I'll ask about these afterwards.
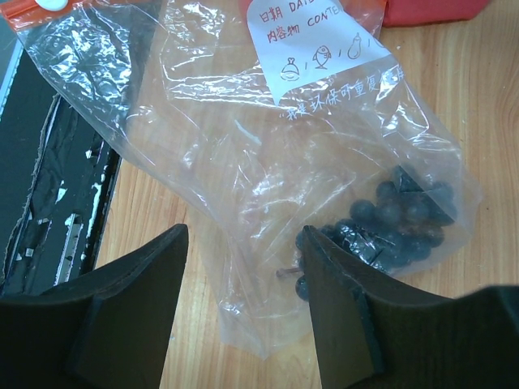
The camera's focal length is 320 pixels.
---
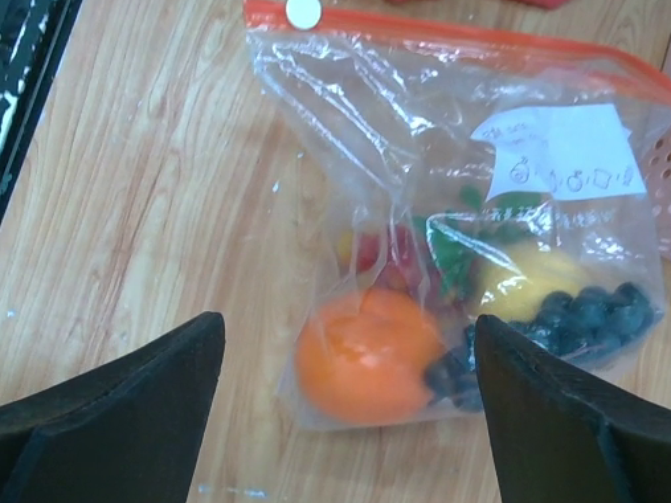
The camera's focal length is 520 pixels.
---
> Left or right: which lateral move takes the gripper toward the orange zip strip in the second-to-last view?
Left
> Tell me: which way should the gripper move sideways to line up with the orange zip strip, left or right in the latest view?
Right
